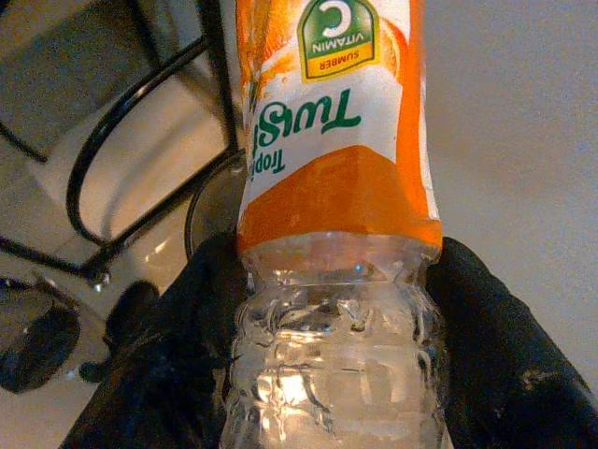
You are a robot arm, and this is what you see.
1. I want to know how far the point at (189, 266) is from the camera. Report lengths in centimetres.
8.1 cm
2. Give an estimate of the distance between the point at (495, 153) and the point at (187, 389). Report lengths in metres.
0.317 m
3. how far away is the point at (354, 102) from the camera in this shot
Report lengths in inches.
3.1 in
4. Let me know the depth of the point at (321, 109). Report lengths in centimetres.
7.9 cm
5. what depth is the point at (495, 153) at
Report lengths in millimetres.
310 mm
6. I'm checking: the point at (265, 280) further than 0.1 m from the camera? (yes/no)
no
